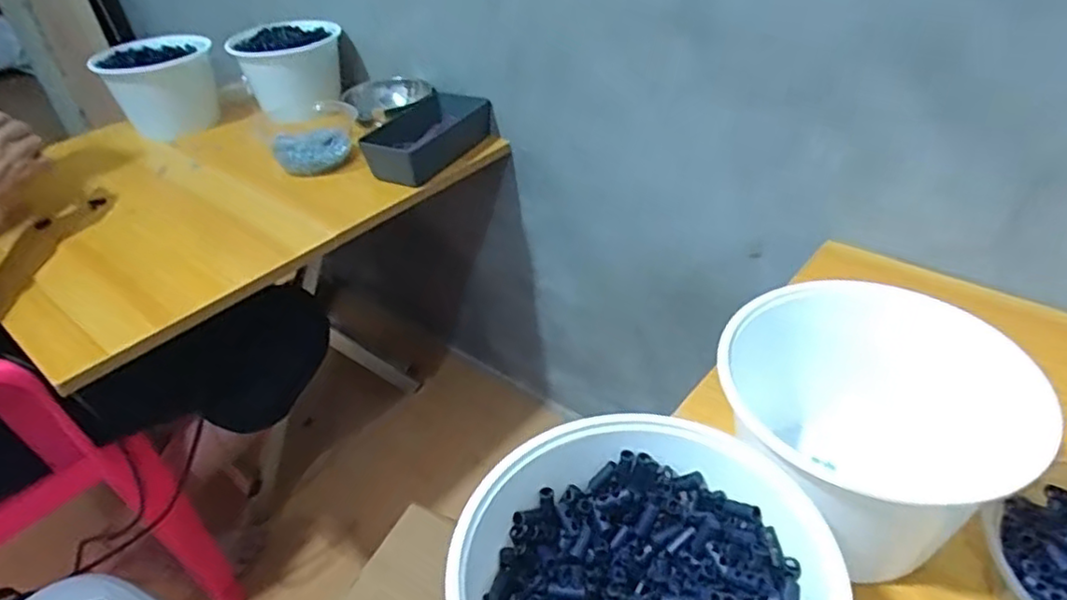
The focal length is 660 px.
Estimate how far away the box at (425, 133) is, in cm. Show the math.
Edge pixels: (373, 173), (488, 99)
Actual span ~ 18.5 cm
Apparent span = sqrt((488 - 373)**2 + (173 - 99)**2) = 137 px
Depth = focal length * actual span / apparent span = 660 * 18.5 / 137 = 89.1 cm
